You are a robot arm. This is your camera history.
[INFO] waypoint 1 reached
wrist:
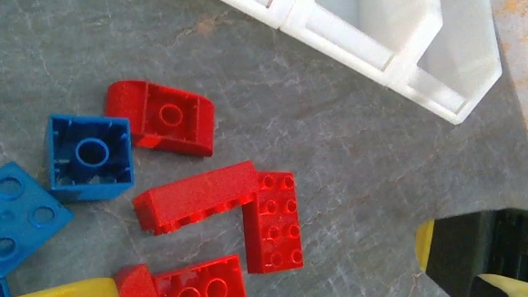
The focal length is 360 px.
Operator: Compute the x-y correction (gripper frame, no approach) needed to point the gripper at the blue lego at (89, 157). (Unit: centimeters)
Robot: Jog 9.2 centimetres to the left and 0.3 centimetres up.
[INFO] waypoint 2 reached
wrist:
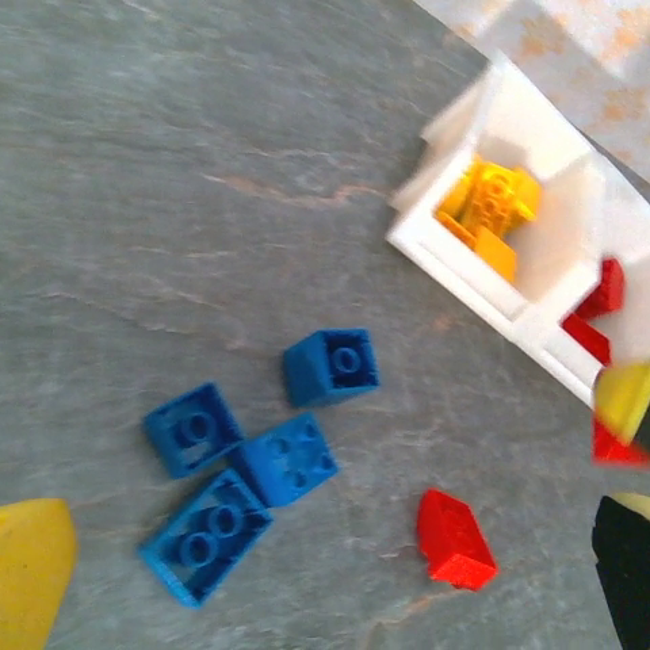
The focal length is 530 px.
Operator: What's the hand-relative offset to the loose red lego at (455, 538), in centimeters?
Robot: Go 6.7 centimetres to the right, 15.4 centimetres down and 13.8 centimetres forward.
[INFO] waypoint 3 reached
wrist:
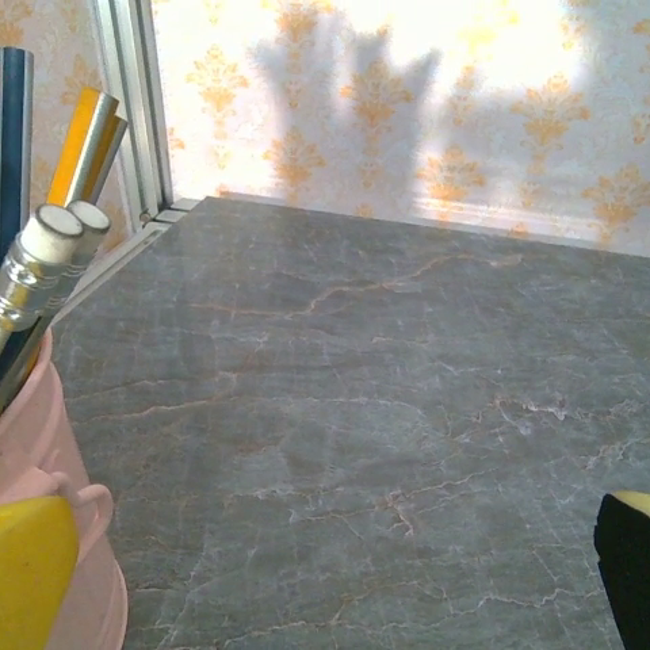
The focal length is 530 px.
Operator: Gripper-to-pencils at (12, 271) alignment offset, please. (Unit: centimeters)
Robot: 4.9 centimetres to the left and 4.4 centimetres up should do it.
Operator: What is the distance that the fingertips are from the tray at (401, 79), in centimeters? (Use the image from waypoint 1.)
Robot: 27.5 centimetres from the fingertips.
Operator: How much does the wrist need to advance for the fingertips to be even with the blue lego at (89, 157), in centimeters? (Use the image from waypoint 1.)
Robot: 7.6 centimetres ahead.
